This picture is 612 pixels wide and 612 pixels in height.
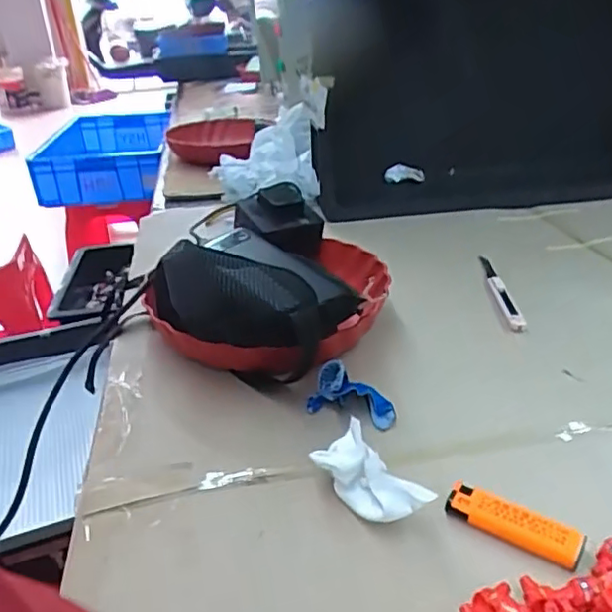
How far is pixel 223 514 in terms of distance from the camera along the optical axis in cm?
39.9

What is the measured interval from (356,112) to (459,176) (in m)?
0.246

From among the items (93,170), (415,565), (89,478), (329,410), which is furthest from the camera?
(93,170)

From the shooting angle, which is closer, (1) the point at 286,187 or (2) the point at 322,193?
(1) the point at 286,187

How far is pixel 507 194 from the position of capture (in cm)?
101.5

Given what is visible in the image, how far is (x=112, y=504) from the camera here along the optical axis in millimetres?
416

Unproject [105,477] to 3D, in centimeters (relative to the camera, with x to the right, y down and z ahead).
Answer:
(-14.5, 12.4, 44.0)

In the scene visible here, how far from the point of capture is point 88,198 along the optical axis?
1.736m

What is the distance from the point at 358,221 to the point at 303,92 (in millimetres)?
190

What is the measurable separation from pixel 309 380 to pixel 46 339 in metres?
0.598

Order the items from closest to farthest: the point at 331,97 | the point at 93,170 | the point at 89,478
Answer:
the point at 89,478, the point at 331,97, the point at 93,170

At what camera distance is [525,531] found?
1.191 ft

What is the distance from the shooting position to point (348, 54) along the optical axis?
76.7 centimetres

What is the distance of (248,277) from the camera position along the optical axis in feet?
1.676

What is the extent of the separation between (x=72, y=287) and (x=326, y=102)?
2.192 ft

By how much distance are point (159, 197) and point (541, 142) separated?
64.5 centimetres

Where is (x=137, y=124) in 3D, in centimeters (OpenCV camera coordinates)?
(-51.3, -55.2, 184.7)

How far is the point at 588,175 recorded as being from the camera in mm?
1041

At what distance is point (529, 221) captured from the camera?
87.6 centimetres

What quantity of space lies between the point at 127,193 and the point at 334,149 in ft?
3.173

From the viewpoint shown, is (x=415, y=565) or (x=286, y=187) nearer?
(x=415, y=565)

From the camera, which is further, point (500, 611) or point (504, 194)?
point (504, 194)

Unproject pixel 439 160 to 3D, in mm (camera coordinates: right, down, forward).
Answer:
(213, -232, 972)
